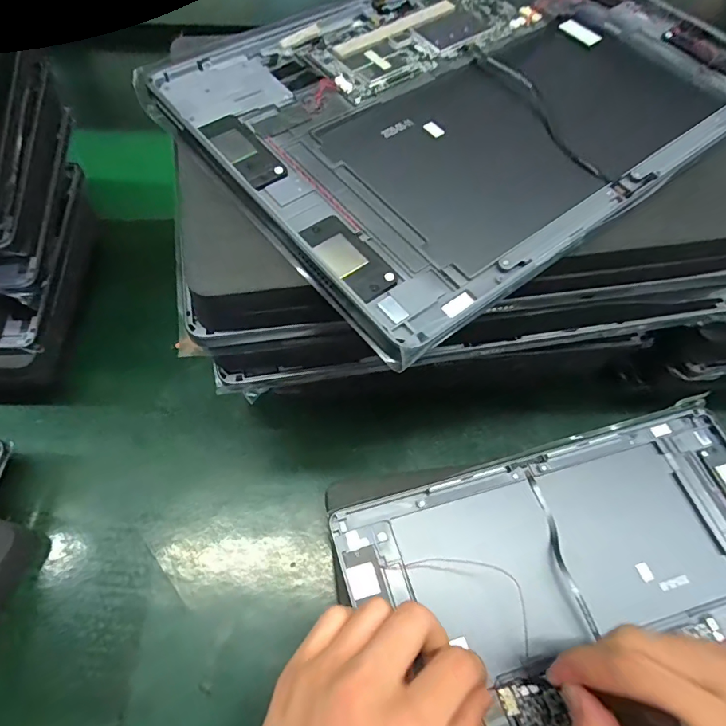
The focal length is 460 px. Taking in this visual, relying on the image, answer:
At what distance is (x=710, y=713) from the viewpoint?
0.164 meters

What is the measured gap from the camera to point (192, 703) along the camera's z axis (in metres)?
0.229

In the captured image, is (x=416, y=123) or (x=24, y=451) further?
(x=24, y=451)

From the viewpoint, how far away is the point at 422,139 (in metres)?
0.207

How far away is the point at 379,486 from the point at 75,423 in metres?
0.215

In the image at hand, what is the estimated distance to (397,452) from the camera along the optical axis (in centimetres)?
31.3

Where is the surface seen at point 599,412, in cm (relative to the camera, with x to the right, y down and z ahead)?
(16.3, 3.6, 33.3)

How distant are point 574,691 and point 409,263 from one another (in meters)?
0.198

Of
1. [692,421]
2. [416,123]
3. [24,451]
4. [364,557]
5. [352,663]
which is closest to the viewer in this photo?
[352,663]

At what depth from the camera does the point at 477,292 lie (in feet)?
0.548

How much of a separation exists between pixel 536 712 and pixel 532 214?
0.236 m

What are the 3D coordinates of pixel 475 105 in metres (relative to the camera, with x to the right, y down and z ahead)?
(0.048, -0.114, 0.220)

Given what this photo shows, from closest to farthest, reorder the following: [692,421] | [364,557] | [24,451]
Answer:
[364,557] < [24,451] < [692,421]

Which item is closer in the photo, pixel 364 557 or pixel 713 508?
pixel 364 557

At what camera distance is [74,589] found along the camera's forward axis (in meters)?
0.250

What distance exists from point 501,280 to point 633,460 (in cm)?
20.2

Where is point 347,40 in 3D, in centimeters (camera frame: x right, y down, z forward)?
(-0.9, -15.1, 23.0)

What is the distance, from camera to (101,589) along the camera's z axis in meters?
0.252

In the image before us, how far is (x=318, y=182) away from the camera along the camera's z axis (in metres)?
0.183

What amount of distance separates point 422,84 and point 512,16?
3.00 inches

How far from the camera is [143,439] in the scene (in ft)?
0.994

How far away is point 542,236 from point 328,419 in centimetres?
18.4

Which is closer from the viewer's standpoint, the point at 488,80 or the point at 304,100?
the point at 304,100
